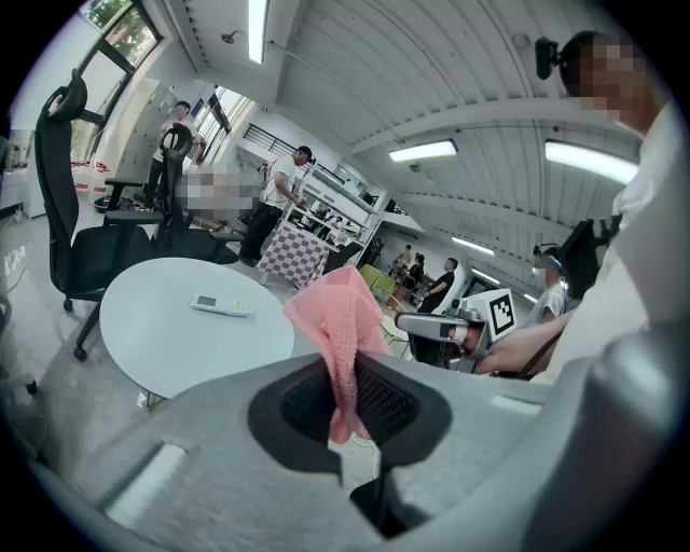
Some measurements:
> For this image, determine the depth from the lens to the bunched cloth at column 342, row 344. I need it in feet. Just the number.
0.3
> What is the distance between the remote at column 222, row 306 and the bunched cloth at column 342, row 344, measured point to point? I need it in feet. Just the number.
1.3
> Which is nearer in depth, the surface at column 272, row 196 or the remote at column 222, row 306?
remote at column 222, row 306
